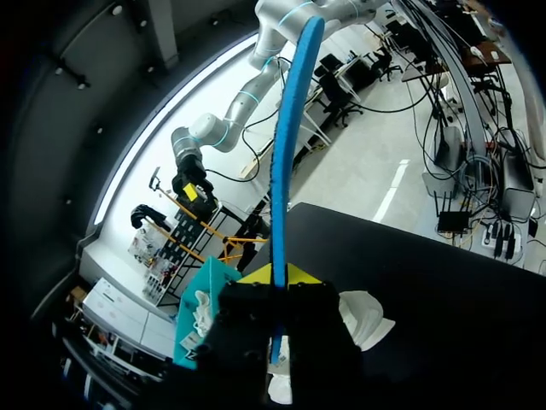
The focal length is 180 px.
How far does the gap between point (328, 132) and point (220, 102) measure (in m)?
2.15

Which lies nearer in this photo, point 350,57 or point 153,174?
point 153,174

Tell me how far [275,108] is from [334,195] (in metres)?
2.25

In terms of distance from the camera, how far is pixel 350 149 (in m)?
2.27

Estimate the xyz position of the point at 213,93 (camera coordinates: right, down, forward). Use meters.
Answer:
(-1.190, -1.917, 2.702)

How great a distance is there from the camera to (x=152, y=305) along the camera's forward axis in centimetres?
226.0

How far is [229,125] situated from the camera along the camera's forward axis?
636 mm

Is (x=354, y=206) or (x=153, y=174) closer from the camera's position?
(x=354, y=206)

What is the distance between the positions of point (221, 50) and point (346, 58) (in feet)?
9.97

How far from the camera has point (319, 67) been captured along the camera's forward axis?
2.33 meters

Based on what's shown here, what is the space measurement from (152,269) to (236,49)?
4.53 meters

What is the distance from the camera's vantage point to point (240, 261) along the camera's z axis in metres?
2.47

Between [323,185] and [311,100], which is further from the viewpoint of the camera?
[311,100]

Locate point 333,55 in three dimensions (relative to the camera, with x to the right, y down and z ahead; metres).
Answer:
(1.344, -3.540, 3.210)

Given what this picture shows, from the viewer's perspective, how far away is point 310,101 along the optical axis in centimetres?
278.1

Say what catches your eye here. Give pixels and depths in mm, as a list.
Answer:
- insole (291,128): 75 mm

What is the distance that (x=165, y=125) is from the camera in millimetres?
2523

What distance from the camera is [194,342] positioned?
1.473 ft
